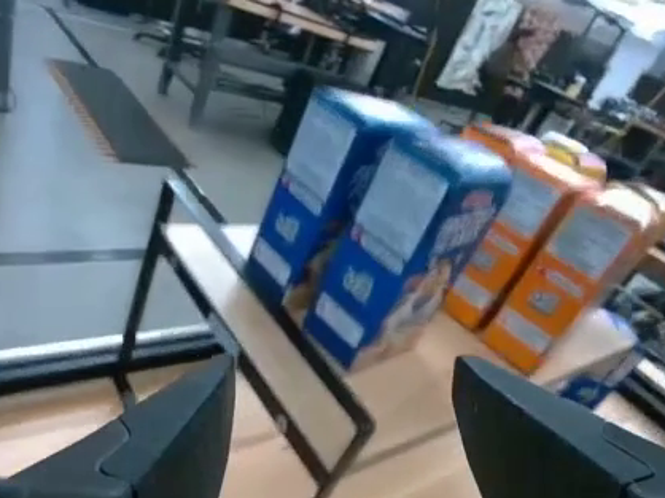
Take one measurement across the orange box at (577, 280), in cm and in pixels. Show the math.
True span ≈ 4.6 cm
Edges: (539, 253), (601, 298)
Span in the image = √((601 - 539)² + (298 - 253)²) = 77 px
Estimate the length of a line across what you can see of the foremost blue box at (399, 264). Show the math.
True span ≈ 13.1 cm
Edges: (348, 366), (463, 140)
Span in the image = √((463 - 348)² + (366 - 140)²) = 254 px
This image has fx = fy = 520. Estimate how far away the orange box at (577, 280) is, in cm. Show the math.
Depth = focal length · true span / span in the image = 520 · 4.6 / 77 = 31.1 cm
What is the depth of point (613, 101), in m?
4.47
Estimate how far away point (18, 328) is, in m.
1.54
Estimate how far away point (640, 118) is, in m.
4.30
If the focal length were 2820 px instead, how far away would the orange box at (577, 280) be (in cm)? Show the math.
Depth = focal length · true span / span in the image = 2820 · 4.6 / 77 = 168.5 cm
